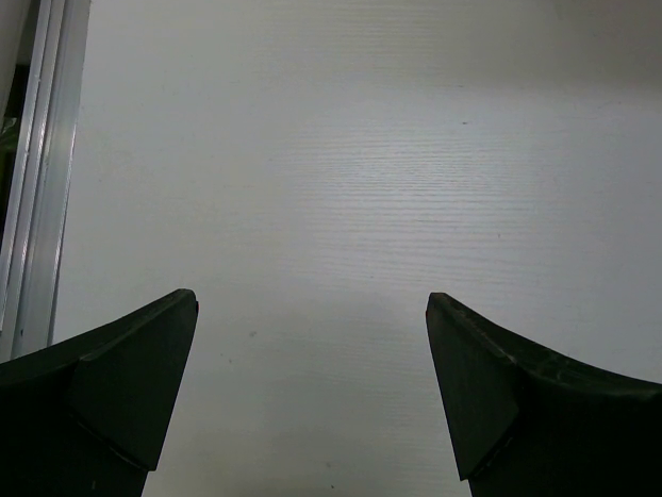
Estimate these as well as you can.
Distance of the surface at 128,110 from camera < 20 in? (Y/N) Y
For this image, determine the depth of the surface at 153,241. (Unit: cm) The camera is 31.4 cm from the surface at 153,241.
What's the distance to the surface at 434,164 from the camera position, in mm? 305 mm, roughly.
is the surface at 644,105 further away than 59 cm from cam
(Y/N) N
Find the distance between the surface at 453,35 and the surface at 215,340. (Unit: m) It comes to 0.288 m.
